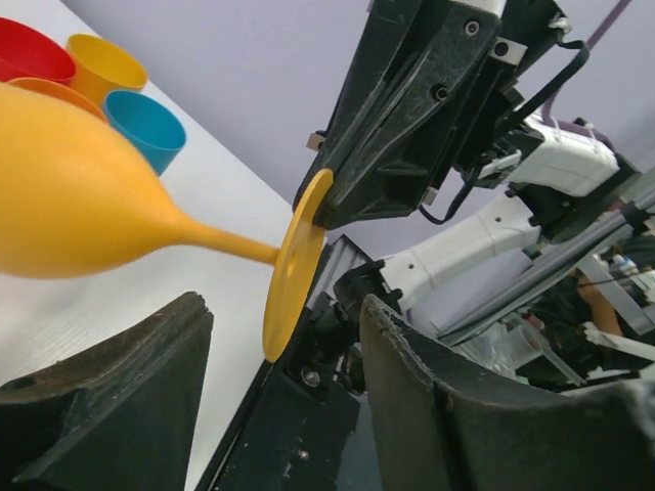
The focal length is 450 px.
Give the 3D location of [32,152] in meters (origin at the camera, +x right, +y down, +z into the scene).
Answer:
(-0.106, -0.033, 0.151)

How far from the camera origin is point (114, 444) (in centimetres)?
6.7

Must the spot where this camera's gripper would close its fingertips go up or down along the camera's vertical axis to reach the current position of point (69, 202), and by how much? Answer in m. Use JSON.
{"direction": "up", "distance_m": 0.034}

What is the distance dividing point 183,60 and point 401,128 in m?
0.77

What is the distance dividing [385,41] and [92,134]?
134mm

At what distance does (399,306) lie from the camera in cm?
55.6

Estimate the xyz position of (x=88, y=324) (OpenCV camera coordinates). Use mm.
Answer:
(-241, 80, 429)

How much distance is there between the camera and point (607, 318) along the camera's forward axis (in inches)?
55.97

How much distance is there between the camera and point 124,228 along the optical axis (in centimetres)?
16.2

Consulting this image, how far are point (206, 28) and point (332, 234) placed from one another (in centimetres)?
45.4

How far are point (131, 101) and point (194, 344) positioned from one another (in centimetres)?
41.4

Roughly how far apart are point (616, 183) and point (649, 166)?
1.138ft

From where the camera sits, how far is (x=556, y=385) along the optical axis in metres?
1.59

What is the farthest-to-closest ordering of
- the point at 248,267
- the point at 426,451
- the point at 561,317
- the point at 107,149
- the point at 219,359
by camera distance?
the point at 561,317 > the point at 248,267 > the point at 219,359 > the point at 107,149 > the point at 426,451

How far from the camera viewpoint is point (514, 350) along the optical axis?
976 millimetres

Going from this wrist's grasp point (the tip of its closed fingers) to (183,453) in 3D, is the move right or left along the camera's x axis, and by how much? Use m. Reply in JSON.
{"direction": "left", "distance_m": 0.021}

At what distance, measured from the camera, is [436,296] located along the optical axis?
916mm

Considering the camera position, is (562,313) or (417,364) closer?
(417,364)

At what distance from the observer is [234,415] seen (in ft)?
1.57

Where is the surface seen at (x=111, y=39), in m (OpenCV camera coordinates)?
(-0.426, -0.406, 0.843)

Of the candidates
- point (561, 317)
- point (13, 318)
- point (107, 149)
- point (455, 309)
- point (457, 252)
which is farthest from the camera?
point (561, 317)

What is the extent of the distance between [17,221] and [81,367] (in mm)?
100

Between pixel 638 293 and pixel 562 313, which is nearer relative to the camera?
pixel 638 293

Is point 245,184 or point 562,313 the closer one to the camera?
point 245,184

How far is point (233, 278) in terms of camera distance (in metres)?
0.62

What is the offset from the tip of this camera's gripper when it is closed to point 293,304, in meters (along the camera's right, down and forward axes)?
(0.003, 0.003, 0.013)

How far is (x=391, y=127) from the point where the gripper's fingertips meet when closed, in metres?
0.09
